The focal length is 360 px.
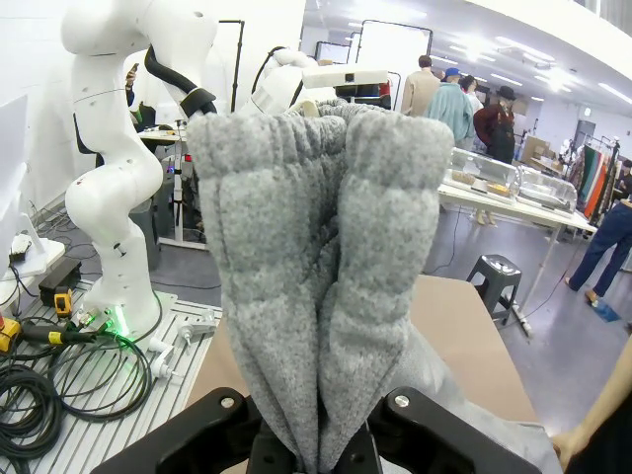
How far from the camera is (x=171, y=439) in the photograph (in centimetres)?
7.7

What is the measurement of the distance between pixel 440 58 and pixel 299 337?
6.241 metres

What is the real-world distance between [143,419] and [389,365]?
657mm

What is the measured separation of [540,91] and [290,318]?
6632 millimetres

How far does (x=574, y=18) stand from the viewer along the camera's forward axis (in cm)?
263.0

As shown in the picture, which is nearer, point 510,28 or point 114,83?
point 114,83

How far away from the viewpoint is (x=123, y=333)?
2.269ft

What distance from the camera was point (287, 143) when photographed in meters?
0.064

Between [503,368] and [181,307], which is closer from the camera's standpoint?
[503,368]

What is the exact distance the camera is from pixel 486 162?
1.844m

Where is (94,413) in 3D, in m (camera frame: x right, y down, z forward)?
(-0.419, 0.312, 0.534)

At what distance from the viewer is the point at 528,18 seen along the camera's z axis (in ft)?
9.820

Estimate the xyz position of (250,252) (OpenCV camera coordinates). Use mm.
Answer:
(-12, 1, 66)

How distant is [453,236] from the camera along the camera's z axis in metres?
3.435

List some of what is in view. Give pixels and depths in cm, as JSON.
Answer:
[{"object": "bunched waistband", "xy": [321, 286], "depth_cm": 7.6}]

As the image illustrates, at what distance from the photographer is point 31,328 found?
0.609 metres

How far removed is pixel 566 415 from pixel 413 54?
13.517ft

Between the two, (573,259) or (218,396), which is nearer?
(218,396)
